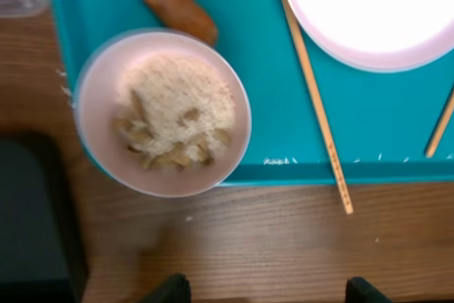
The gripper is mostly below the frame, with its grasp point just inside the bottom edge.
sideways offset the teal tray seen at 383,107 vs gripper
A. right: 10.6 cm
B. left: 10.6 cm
A
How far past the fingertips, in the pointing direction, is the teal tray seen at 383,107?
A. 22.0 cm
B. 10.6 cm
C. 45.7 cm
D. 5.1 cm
A
